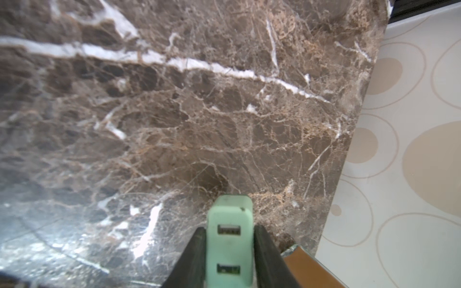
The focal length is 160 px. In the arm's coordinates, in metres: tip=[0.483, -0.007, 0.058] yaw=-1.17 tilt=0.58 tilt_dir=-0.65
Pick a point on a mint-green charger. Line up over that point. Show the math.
Mint-green charger: at (229, 212)
Spot straight below the gripper: (230, 234)
Gap right in the picture ≈ -0.005 m
Gap up in the picture ≈ 0.017 m
Picture right, in the arm's axes = (cos(yaw), sin(yaw)) = (cos(-1.17), sin(-1.17)) = (0.390, -0.921)
Picture up, in the arm's axes = (-sin(yaw), cos(yaw)) = (0.921, 0.390)
Move = gap right × picture right + gap up × picture up = -0.005 × (0.390, -0.921) + 0.017 × (0.921, 0.390) = (0.014, 0.011) m
Goal = tip + move = (0.483, -0.007) + (0.014, 0.011) = (0.497, 0.004) m
Length of the move = √(0.014² + 0.011²) = 0.018 m
Already lined up (within 0.02 m)? 0.018 < 0.02, so yes
